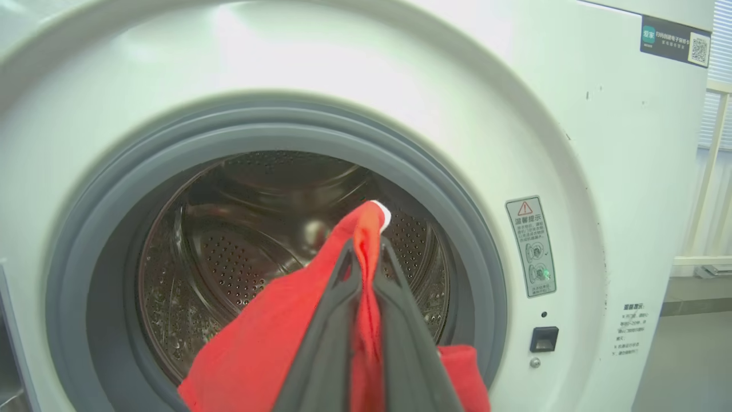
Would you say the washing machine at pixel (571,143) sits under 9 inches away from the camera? Yes
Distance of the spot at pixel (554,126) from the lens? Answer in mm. 168
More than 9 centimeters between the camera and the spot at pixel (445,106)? Yes
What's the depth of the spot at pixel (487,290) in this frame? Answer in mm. 189
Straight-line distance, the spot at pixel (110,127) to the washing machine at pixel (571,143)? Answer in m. 0.278
